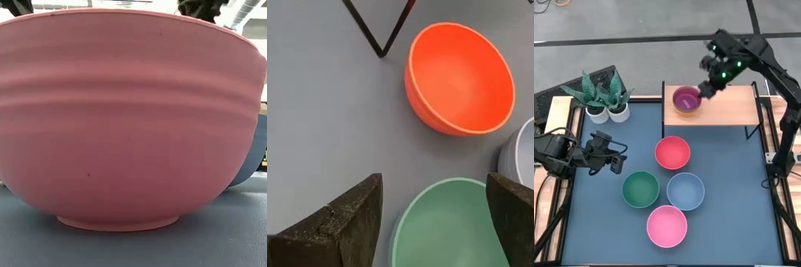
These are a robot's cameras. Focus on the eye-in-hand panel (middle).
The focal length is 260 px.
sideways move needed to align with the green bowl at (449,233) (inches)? Roughly 1.4 inches to the right.
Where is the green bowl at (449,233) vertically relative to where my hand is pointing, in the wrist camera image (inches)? You need 6.1 inches down.
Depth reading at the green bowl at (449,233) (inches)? That's 12.1 inches.
